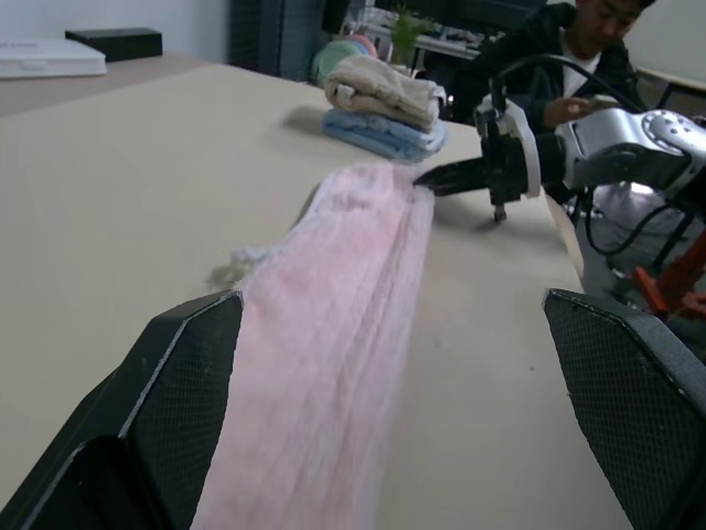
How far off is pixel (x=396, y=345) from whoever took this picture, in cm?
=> 26.2
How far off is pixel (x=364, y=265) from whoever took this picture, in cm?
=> 32.2
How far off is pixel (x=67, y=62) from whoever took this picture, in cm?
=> 58.7
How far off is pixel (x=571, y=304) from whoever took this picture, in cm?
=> 8.8
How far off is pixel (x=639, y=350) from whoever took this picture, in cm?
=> 6.8
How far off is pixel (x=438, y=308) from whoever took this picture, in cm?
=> 30.2
